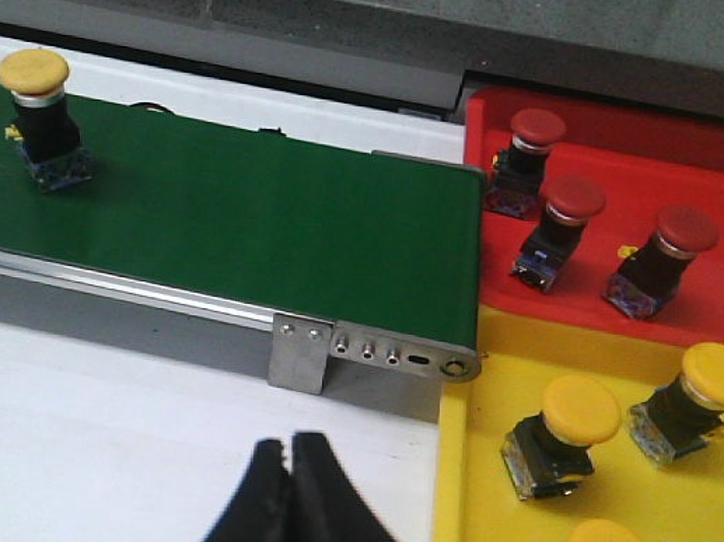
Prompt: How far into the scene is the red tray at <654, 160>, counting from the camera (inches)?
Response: 23.2

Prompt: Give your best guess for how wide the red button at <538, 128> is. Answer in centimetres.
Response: 3.7

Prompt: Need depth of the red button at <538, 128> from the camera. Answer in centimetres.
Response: 48.0

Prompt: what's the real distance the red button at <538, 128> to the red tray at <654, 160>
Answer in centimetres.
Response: 17.7

